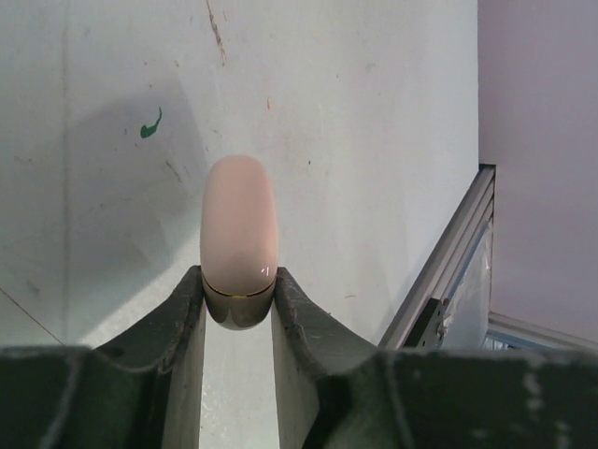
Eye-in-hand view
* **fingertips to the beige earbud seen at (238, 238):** 37 millimeters.
